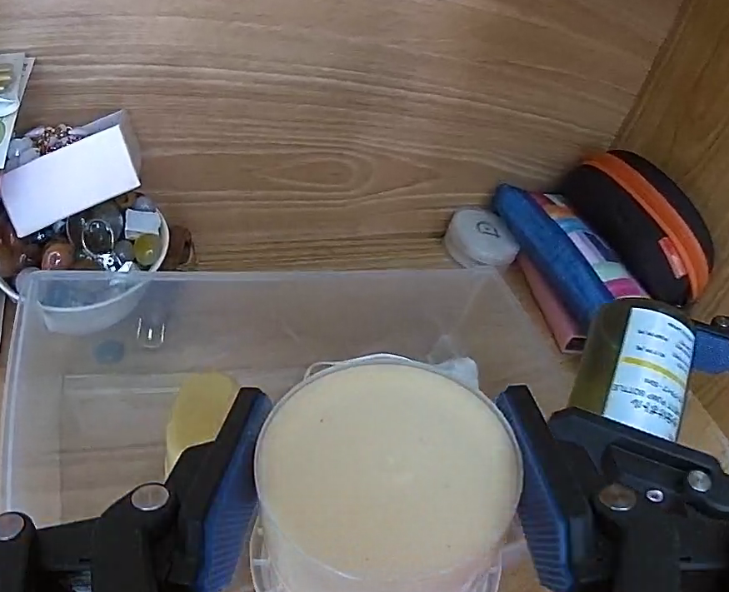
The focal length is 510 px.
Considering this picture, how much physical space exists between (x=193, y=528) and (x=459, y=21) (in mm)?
340

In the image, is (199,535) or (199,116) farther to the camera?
(199,116)

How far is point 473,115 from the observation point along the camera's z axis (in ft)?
1.232

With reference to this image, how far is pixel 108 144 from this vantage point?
212mm

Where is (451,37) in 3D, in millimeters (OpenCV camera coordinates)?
(59, -178, 317)

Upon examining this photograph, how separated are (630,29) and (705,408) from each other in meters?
0.348

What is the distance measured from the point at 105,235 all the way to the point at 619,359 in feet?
0.798

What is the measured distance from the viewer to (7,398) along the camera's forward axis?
0.509ft

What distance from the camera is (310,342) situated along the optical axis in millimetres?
294

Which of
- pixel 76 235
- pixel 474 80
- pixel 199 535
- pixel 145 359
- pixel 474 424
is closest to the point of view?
pixel 199 535

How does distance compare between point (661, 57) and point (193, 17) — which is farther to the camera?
point (661, 57)

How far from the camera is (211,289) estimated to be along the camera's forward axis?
0.237 meters

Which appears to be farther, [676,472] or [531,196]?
[531,196]

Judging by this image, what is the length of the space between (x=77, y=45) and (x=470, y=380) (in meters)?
0.290

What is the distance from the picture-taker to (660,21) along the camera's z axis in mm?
360

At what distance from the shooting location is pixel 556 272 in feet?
1.256

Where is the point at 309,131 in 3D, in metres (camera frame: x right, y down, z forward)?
(-0.038, -0.111, 0.331)

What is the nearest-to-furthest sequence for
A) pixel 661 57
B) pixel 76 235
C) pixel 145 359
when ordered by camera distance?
pixel 76 235, pixel 145 359, pixel 661 57

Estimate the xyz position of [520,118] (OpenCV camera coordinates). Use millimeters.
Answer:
(130, -148, 395)

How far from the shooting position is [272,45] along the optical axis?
0.277 metres

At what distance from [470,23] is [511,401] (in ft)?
0.980

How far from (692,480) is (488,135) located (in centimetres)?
34.0

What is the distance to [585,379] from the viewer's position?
155 mm
